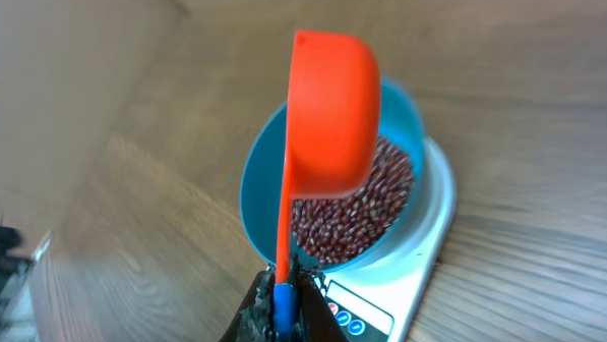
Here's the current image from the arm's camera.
How far is the orange scoop near (334, 108) from me, looking through this camera (centimeters)? A rough figure will do. Format: JSON
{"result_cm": 10}
Which sits closer to the camera, the surface at (581, 271) or the surface at (269, 315), in this frame? Format: JSON
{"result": "surface at (269, 315)"}
By how much does the camera's distance to the surface at (65, 116) exceed its distance to the surface at (560, 287) (centimeters)? A rough figure will do. Format: JSON
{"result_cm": 56}
More than 20 cm between the camera and the surface at (422, 266)? Format: JSON
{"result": true}
What depth does the camera see the surface at (275, 72) at (centimeters)? A rough figure will do. Format: JSON
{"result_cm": 53}
What is the distance between the camera and the surface at (405, 123) (centimeters)? A rough figure will do. Format: JSON
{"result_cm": 27}
I want to know how far the orange scoop near (334, 108) is from the surface at (275, 72). (in centimeters) A rough figure will do. Format: JSON
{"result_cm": 45}
